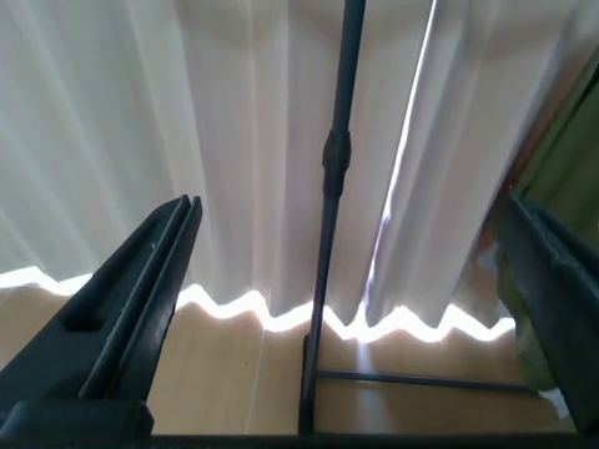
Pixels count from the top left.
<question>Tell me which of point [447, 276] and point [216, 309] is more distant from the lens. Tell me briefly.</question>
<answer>Of point [447, 276] and point [216, 309], the one sitting further away is point [216, 309].</answer>
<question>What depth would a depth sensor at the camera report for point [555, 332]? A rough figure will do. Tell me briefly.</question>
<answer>From the lens, point [555, 332] is about 13 centimetres away.</answer>
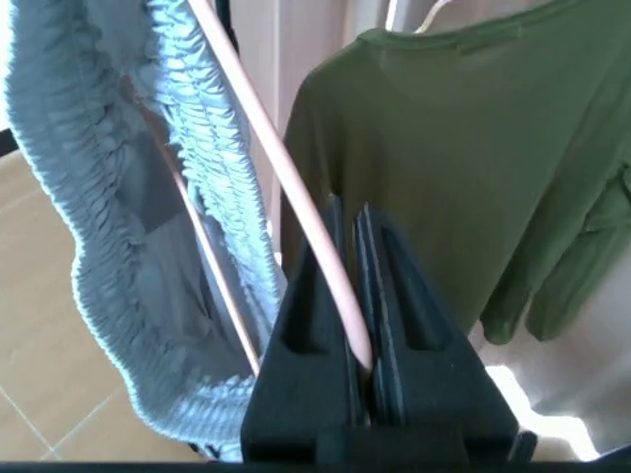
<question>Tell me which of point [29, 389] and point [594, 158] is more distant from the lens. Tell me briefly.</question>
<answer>Of point [29, 389] and point [594, 158], the one sitting further away is point [29, 389].</answer>
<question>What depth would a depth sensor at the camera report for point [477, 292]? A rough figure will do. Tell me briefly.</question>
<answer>From the lens, point [477, 292] is about 56 centimetres away.</answer>
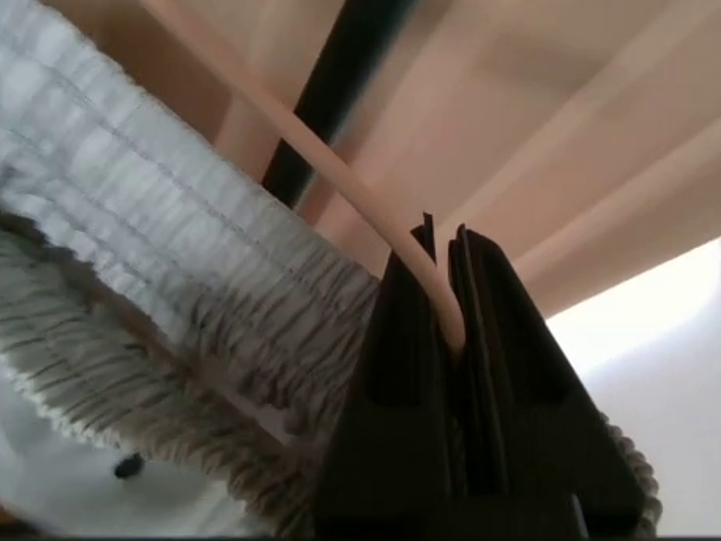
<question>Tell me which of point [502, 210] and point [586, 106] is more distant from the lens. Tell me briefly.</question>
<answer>Of point [502, 210] and point [586, 106], the one sitting further away is point [502, 210].</answer>
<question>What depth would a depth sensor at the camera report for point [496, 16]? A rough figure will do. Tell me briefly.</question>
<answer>From the lens, point [496, 16] is about 49 centimetres away.</answer>
